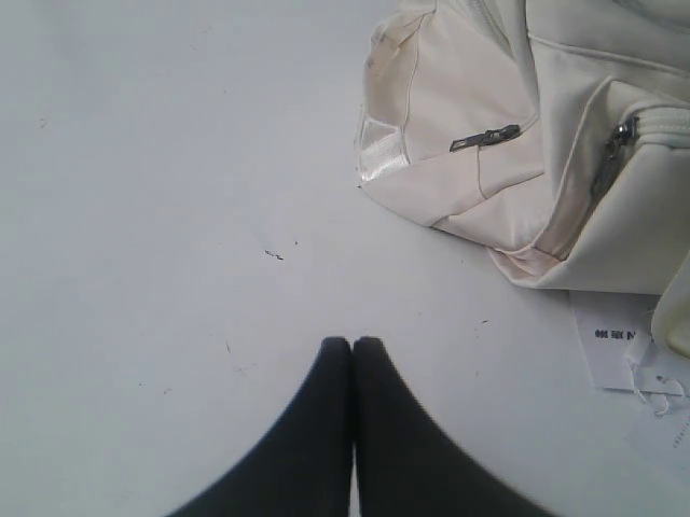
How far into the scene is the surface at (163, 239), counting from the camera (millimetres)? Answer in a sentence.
In this image, the depth of the surface at (163, 239) is roughly 342mm.
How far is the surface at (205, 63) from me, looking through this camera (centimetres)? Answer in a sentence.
The camera sees the surface at (205, 63) at a depth of 52.2cm.
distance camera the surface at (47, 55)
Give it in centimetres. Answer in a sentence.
The depth of the surface at (47, 55) is 54.0cm.
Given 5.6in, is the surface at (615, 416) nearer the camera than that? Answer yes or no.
No.
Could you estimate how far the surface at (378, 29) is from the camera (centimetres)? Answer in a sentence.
Relative to the camera, the surface at (378, 29) sits at a depth of 48.0cm.
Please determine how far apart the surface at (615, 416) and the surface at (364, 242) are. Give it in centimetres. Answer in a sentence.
distance from the surface at (615, 416) to the surface at (364, 242) is roughly 16.3cm
